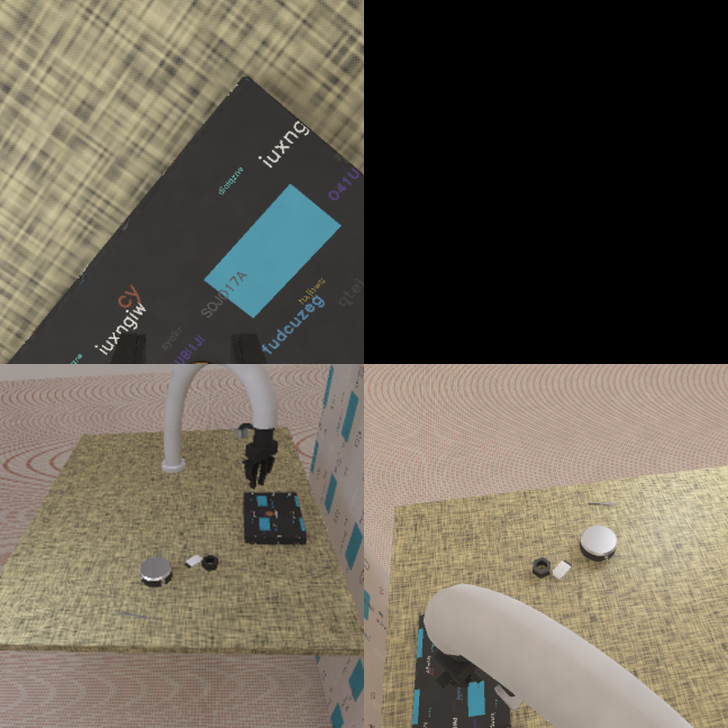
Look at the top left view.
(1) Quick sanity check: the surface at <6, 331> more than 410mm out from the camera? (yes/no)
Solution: No.
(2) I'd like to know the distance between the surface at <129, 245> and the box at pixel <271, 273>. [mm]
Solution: 63mm.
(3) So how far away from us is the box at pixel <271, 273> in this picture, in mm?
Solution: 203mm.
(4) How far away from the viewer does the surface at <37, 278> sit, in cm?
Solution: 23.7cm.
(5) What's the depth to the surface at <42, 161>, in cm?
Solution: 22.3cm.
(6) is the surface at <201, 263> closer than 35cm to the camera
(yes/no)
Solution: Yes.
